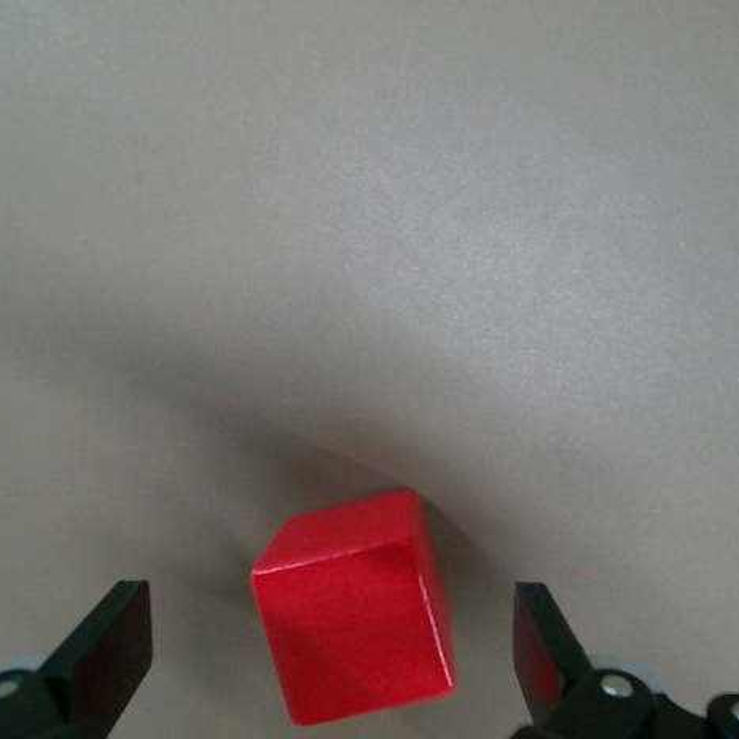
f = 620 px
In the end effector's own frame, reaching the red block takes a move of 0.1 in right, 0.0 in up and 0.3 in forward.
